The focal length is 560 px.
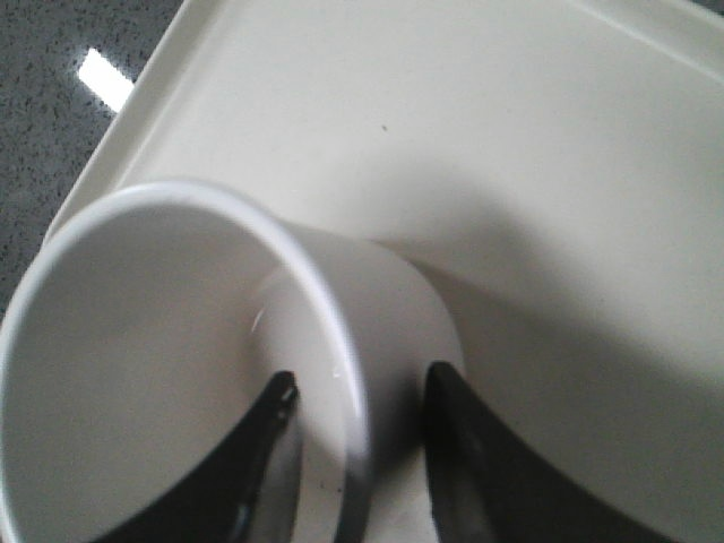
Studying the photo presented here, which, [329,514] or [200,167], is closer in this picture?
[329,514]

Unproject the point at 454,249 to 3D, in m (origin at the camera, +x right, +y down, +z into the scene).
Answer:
(0.030, -0.003, 0.176)

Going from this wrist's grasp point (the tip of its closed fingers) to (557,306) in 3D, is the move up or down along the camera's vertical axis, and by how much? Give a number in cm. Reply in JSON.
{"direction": "up", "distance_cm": 1.8}

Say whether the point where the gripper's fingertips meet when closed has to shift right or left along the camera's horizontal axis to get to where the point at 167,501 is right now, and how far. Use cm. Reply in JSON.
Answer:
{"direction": "left", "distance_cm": 2.7}

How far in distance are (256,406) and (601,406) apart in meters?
0.103

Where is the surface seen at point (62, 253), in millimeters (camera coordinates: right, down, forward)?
(-65, -1, 124)

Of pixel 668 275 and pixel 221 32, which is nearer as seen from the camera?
pixel 668 275

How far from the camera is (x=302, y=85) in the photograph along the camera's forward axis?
8.19 inches

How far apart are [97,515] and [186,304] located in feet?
0.188

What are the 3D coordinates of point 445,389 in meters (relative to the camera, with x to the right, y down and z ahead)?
(0.016, 0.023, 0.100)

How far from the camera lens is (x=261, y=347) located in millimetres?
195

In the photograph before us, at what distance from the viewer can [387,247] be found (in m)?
0.186

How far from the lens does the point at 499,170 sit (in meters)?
0.173

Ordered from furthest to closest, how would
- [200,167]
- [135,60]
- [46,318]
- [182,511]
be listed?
1. [135,60]
2. [200,167]
3. [46,318]
4. [182,511]

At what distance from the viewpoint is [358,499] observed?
91 millimetres

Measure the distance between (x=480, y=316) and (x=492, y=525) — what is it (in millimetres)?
110

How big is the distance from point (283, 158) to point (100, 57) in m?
0.120

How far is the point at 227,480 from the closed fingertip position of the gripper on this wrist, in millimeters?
46

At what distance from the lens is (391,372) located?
0.108 m

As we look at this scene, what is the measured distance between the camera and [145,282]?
14.6cm

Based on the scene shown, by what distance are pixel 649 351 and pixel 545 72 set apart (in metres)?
0.086

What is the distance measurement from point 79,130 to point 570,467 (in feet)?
0.809

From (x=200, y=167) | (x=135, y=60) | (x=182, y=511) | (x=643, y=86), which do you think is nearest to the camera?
(x=182, y=511)

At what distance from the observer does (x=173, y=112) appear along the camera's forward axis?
23.5cm

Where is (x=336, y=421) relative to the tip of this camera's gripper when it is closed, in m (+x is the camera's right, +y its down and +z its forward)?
(-0.010, 0.021, 0.066)

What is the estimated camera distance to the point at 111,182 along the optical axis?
0.243 m
